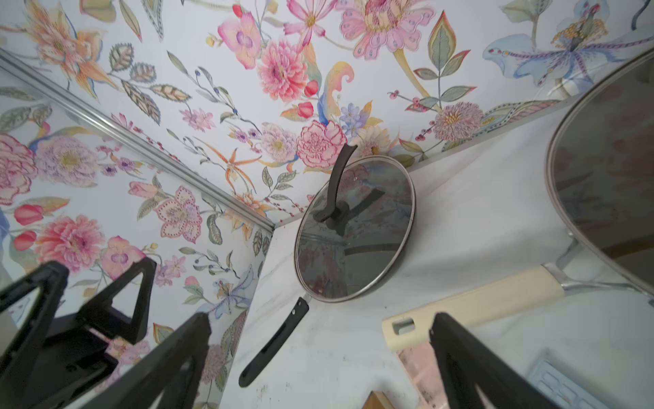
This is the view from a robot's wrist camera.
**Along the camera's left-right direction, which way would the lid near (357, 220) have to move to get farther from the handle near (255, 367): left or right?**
Right.

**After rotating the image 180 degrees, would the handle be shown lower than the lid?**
No.

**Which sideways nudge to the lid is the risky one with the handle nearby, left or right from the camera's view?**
Left.

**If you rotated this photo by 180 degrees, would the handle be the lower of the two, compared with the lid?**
No.

